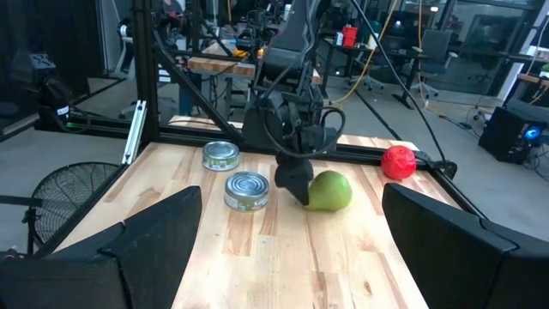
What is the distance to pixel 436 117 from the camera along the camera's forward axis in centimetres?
406.2

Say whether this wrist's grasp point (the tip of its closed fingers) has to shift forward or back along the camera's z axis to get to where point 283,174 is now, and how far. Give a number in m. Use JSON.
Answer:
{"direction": "forward", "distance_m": 0.332}

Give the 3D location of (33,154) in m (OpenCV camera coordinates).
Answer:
(-1.801, 0.015, 2.073)

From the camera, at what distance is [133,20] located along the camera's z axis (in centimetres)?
56.7

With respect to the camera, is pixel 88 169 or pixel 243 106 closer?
pixel 88 169

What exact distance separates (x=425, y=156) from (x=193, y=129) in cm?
63.4

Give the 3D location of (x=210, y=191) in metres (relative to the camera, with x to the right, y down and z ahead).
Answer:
(-0.125, 0.077, 0.553)

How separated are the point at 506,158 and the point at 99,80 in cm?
476.5

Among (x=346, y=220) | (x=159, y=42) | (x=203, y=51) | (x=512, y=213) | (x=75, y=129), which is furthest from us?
(x=512, y=213)

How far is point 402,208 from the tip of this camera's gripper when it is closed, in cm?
3.6

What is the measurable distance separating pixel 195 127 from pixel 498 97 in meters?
5.793

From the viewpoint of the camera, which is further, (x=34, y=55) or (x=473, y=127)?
(x=473, y=127)

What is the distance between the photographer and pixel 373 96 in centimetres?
452.3

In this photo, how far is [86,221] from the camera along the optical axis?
0.443 m

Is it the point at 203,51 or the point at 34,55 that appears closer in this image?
the point at 34,55

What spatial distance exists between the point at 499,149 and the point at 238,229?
11.578ft

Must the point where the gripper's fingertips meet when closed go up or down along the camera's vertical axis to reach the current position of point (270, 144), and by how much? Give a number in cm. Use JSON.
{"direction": "up", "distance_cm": 3.1}

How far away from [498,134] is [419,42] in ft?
5.968

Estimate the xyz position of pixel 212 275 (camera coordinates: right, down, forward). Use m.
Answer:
(-0.085, 0.170, 0.384)

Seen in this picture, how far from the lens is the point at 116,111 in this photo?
9.384 feet

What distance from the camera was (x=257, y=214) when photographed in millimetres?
510

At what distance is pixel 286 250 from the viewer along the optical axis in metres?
0.443

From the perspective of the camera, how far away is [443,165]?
0.720m

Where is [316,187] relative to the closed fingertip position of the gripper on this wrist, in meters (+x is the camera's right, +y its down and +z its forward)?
(0.070, 0.047, 0.422)

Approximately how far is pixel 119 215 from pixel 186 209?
44.7 centimetres

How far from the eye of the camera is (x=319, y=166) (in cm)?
69.4

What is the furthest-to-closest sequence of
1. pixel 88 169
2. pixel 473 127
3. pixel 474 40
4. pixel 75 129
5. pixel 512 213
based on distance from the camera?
pixel 474 40, pixel 473 127, pixel 512 213, pixel 88 169, pixel 75 129
